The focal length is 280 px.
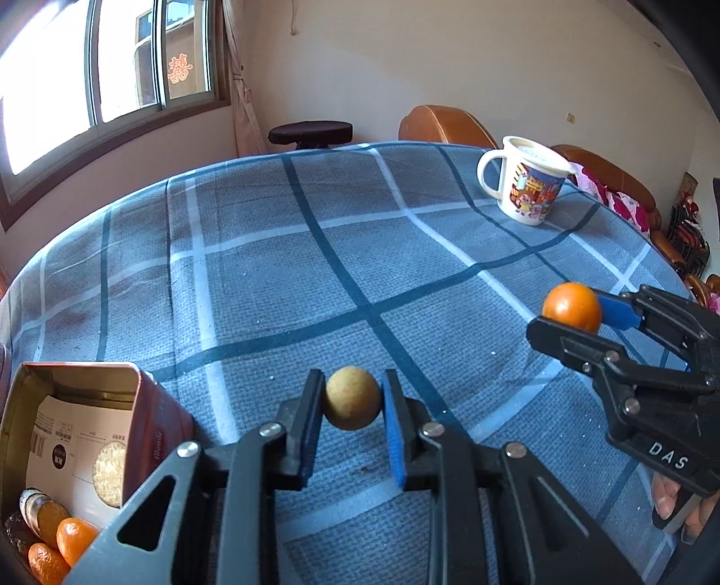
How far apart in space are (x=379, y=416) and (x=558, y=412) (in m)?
0.113

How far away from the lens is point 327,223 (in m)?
0.243

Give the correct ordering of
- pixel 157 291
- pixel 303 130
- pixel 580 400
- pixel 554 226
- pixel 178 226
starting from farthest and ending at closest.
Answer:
1. pixel 303 130
2. pixel 554 226
3. pixel 178 226
4. pixel 157 291
5. pixel 580 400

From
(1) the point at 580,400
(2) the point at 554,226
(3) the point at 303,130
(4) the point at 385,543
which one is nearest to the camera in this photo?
(4) the point at 385,543

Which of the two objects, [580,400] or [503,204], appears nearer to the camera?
[580,400]

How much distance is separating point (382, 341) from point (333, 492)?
3.64 inches

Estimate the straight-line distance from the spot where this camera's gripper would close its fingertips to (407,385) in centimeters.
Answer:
3.5

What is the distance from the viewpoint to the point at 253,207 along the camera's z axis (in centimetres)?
23.2

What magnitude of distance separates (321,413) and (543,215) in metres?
0.358

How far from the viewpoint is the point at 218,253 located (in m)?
0.207

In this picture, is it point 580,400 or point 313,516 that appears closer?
point 313,516

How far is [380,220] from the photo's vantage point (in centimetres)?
26.0

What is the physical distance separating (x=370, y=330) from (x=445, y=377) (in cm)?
5.5

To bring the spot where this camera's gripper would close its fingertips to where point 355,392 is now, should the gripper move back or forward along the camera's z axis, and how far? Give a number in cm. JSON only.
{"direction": "back", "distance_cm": 2.8}

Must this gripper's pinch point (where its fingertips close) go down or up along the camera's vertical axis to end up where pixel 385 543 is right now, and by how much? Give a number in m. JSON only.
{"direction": "down", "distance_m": 0.067}

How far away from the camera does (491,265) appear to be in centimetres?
21.8

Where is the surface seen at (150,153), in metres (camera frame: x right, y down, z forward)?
(-1.044, -0.800, 0.963)

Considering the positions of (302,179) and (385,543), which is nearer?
(385,543)

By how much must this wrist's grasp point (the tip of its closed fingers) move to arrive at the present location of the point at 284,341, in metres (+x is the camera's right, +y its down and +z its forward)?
(-0.040, -0.014, 0.031)

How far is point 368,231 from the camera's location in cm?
24.6

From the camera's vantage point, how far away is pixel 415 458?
0.232 ft

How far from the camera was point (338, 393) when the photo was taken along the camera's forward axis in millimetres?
102

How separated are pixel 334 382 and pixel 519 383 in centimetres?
11.7

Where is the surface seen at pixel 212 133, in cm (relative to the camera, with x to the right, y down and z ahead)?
(-97.1, -120.8, 144.6)

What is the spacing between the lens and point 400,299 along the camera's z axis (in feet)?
0.623

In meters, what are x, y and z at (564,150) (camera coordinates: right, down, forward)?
(1.894, -1.404, 1.591)

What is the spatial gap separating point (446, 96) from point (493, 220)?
220.8 cm
